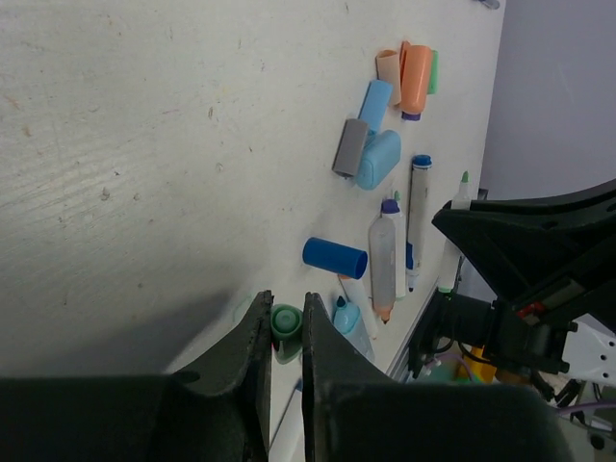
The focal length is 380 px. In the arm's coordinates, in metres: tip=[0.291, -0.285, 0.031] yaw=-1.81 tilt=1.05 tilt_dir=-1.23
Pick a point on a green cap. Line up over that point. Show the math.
Green cap: pixel (286, 325)
Where the gripper would land: (247, 280)
Gap right in the image ≈ -0.020 m, after correcting for the viewing angle (in raw pixels, the point is right of the landing spot)
Gap up in the image ≈ 0.001 m
Image right, in the arm's axes = (cos(yaw), sin(yaw)) = (cos(-1.81), sin(-1.81)) = (-0.237, -0.972)
Image up, in the arm's axes = (-sin(yaw), cos(yaw)) = (0.972, -0.237)
Move = gap right × image right + gap up × image up = -0.020 × (-0.237, -0.972) + 0.001 × (0.972, -0.237) = (0.006, 0.019) m
Target = tip + move = (0.291, -0.285) + (0.006, 0.019) = (0.297, -0.266) m
Length of the move = √(0.006² + 0.019²) = 0.01992 m
Lined up before the move (within 0.02 m)? 0.01992 < 0.02, so yes
